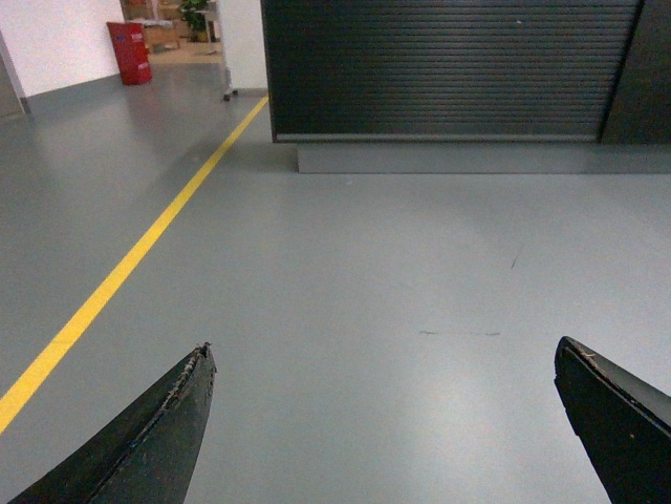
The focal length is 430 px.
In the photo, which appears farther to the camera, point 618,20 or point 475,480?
point 618,20

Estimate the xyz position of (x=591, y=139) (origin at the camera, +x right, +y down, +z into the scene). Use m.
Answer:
(0.997, -0.491, 1.691)

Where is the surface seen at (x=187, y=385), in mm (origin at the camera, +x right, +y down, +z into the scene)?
(-32, 26, 84)

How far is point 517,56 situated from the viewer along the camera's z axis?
154.3 cm

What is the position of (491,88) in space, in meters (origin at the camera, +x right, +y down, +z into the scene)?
(0.553, -0.657, 1.599)

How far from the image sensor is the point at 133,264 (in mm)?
1211

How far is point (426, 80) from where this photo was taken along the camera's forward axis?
5.186ft

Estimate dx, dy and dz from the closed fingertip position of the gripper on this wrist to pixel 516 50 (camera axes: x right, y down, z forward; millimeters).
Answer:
(616, -794, 1433)

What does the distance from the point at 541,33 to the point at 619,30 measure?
0.909ft

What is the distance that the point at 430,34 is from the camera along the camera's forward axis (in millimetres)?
1504

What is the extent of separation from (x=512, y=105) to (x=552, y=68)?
0.600ft

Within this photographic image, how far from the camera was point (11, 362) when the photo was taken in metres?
0.880

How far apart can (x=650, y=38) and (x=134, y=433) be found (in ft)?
6.540

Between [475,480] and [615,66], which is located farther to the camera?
[615,66]

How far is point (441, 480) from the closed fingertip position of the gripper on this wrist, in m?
0.680

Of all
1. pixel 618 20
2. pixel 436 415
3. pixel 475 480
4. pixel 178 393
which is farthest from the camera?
pixel 618 20

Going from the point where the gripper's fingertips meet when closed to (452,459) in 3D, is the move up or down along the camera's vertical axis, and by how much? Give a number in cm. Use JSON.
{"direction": "down", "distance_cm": 31.6}

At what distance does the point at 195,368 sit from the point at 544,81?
1831 millimetres

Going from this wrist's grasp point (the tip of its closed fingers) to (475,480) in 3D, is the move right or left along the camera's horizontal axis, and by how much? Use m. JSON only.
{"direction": "right", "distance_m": 0.200}

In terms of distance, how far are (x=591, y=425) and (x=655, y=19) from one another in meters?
1.936

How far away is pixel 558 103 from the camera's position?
162.8cm

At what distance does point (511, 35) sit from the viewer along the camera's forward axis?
1.507 metres

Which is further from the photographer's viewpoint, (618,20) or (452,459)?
(618,20)

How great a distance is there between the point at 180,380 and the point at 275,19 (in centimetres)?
166.2

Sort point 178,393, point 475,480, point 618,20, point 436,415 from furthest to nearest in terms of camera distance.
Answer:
point 618,20 > point 436,415 > point 475,480 > point 178,393

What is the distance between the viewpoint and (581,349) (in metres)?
0.090

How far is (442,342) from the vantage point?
936 mm
